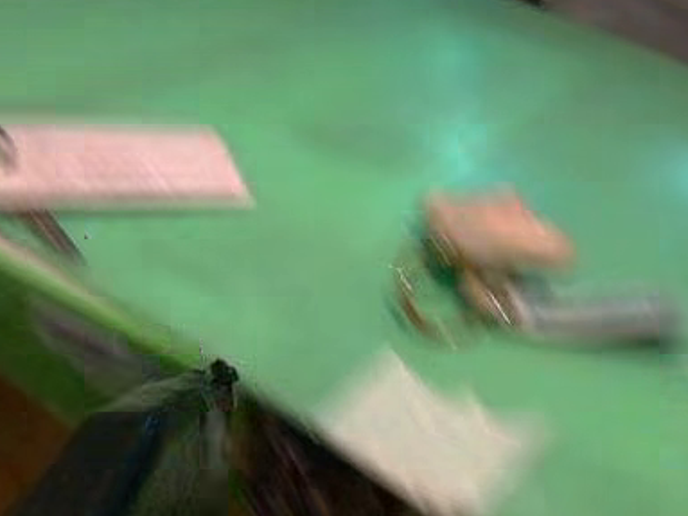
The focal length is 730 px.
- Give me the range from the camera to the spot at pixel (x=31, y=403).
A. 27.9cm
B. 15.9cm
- A. 27.9cm
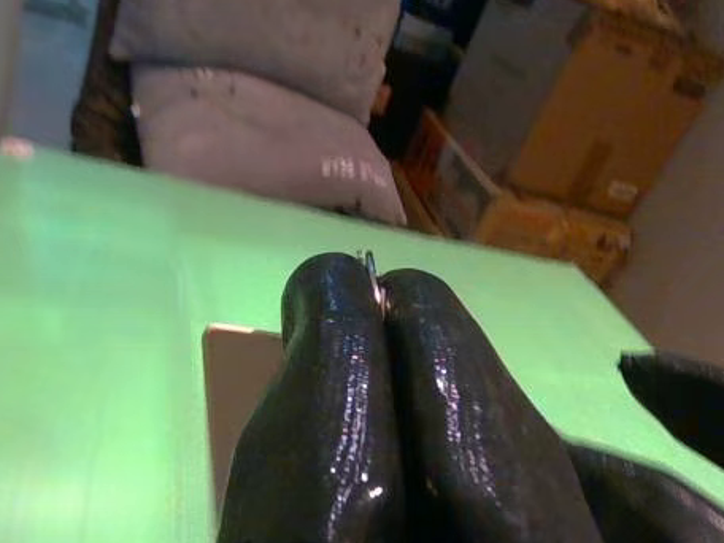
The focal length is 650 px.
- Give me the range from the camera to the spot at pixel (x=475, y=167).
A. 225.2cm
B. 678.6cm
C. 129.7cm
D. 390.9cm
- C. 129.7cm
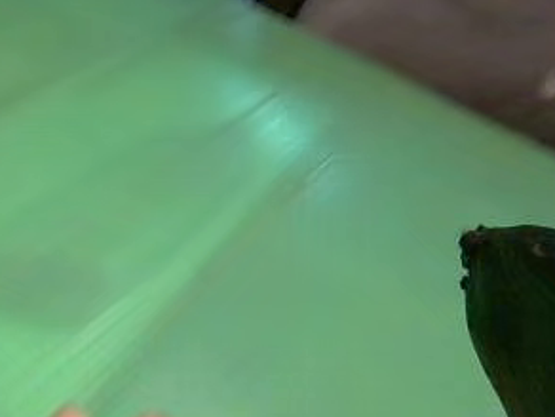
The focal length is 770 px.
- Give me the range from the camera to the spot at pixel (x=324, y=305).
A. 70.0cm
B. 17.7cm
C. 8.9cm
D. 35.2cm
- D. 35.2cm
